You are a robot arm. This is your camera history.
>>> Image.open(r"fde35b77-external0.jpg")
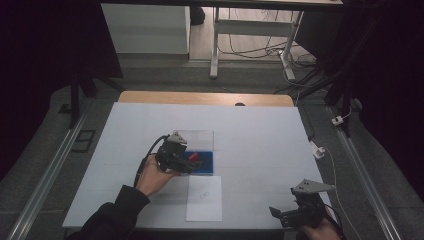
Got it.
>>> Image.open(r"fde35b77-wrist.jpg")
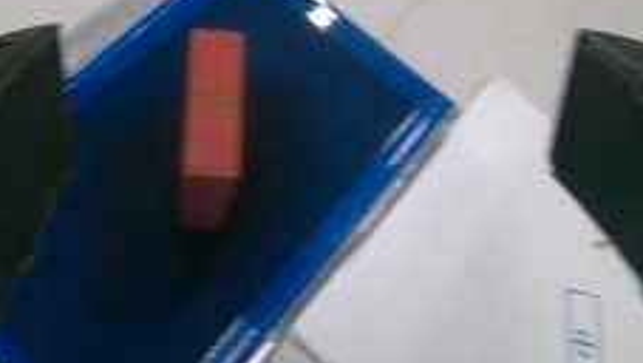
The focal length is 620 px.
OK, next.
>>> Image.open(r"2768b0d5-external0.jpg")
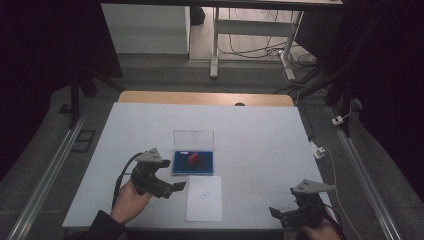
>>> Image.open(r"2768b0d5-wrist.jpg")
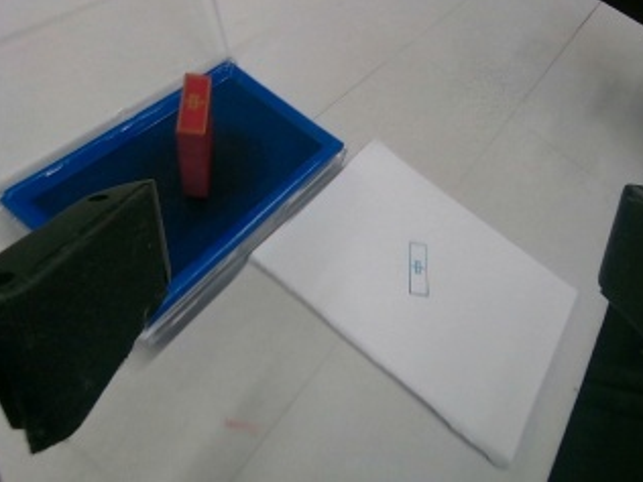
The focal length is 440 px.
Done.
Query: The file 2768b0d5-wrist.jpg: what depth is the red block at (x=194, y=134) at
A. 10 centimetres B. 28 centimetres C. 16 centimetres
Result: C
